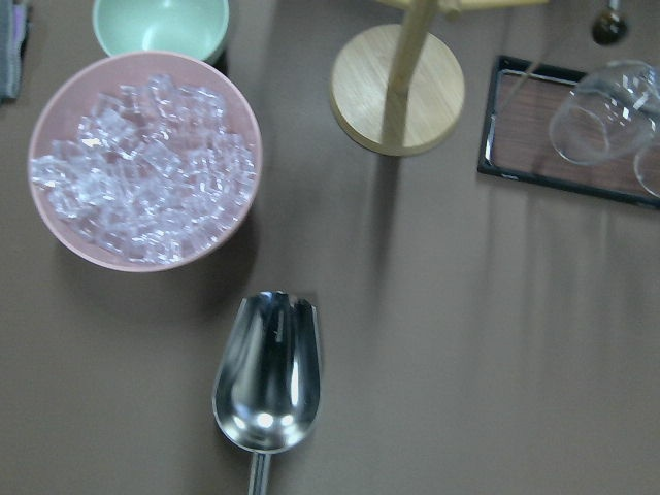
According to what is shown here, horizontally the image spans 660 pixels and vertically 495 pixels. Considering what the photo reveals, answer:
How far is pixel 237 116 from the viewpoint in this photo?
43.6cm

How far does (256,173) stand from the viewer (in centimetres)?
41.0

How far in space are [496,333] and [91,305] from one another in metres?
0.412

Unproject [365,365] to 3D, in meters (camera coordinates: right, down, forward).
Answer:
(0.034, 0.120, 0.477)

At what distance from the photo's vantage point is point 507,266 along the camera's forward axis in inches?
19.61

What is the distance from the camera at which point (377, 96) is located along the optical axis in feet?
1.705

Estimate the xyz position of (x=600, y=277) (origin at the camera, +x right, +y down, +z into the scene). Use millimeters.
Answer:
(282, 33, 498)

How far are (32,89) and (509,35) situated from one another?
21.16 inches

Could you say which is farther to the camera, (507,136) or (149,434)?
(507,136)

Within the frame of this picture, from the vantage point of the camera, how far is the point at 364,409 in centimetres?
46.9

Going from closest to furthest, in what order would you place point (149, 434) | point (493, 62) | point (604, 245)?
point (149, 434)
point (604, 245)
point (493, 62)

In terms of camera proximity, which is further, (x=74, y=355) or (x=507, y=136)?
(x=507, y=136)

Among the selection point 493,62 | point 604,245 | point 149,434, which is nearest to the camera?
point 149,434

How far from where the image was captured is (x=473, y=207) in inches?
20.04

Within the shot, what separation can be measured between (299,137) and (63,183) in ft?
0.766

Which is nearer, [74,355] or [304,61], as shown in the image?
[74,355]

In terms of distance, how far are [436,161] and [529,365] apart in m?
0.232

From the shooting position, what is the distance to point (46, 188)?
0.413 meters

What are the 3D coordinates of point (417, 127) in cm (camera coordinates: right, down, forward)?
(9.3, -12.8, 51.5)

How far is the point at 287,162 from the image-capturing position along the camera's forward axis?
513 mm

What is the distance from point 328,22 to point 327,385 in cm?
40.0

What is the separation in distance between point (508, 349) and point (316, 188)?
25.8 cm

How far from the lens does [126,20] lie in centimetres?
50.2
